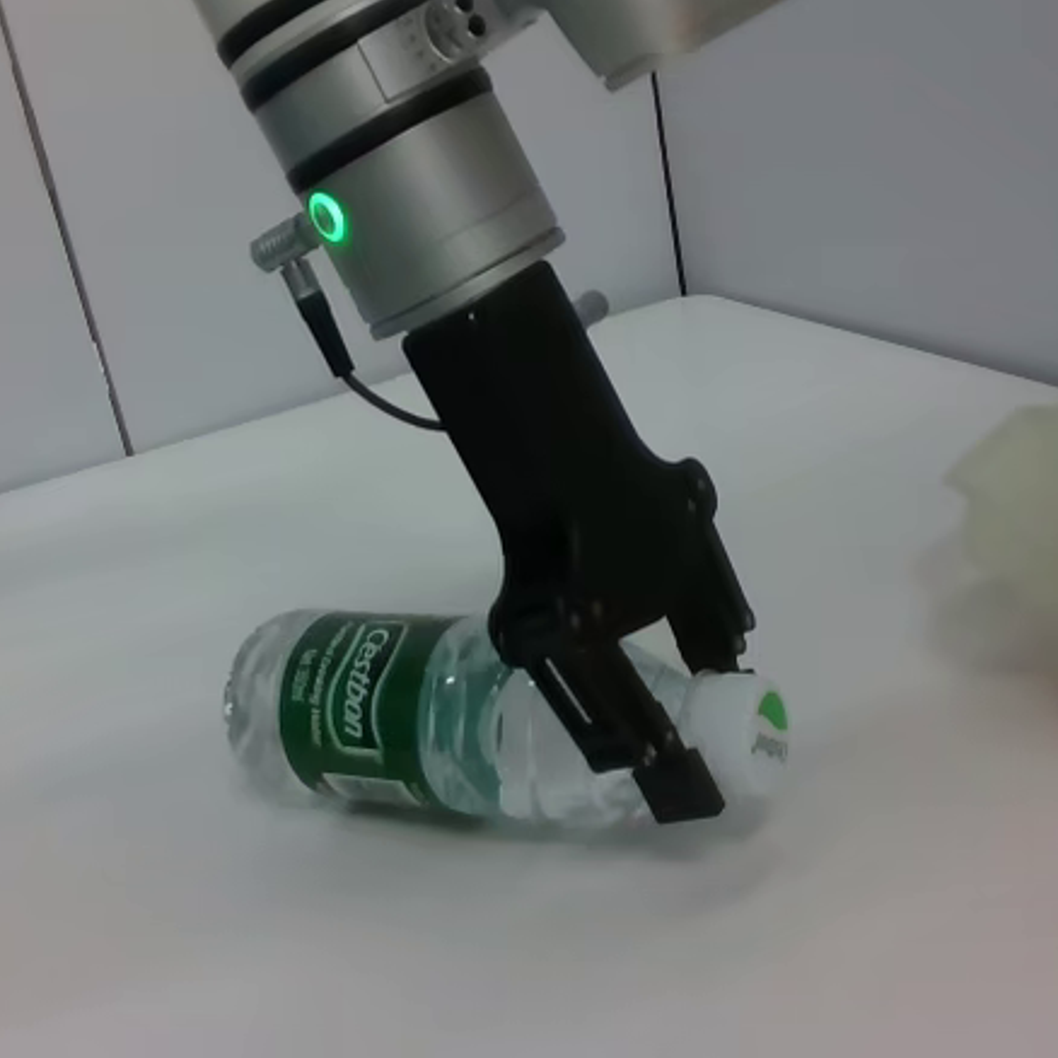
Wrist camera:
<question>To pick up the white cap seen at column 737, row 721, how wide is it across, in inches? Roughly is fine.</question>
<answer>1in</answer>
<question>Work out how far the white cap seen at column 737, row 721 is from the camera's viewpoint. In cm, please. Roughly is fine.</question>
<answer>39cm</answer>
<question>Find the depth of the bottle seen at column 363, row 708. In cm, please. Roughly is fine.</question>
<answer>43cm</answer>
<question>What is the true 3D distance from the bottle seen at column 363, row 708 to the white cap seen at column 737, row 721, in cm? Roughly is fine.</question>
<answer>11cm</answer>
